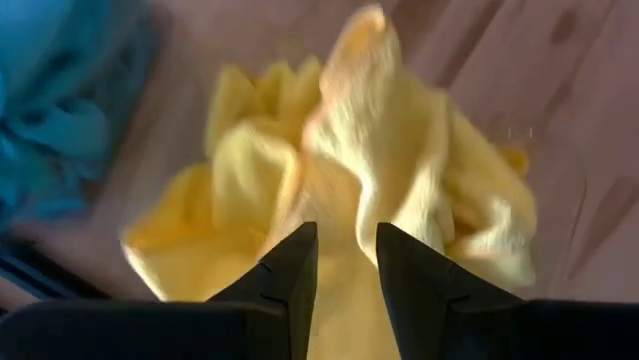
Does hugging the left side of the frame give less or more clearance from the teal-blue microfiber towel at (76, 43) than hugging the right side?
Answer: less
Does the part of the teal-blue microfiber towel at (76, 43) fall inside the left half of the frame?
Answer: yes
